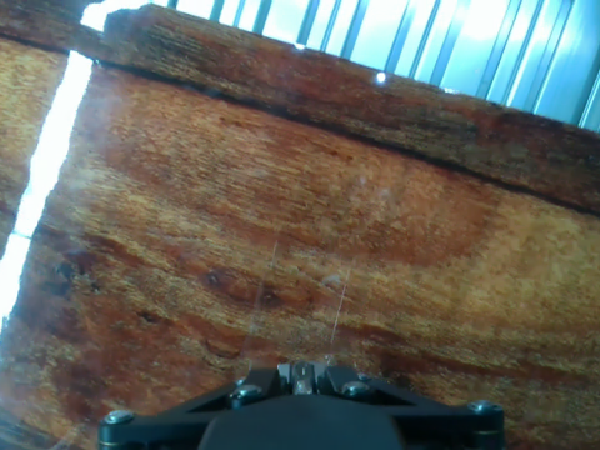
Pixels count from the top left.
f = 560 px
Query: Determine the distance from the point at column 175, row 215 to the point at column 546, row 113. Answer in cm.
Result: 32.5 centimeters
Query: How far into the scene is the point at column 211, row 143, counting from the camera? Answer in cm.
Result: 49.1 centimeters
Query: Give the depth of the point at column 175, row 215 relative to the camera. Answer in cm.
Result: 50.1 centimeters
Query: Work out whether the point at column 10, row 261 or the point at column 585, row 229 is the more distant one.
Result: The point at column 10, row 261
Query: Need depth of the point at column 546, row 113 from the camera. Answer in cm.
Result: 45.7 centimeters
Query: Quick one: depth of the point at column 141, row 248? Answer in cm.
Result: 50.8 centimeters
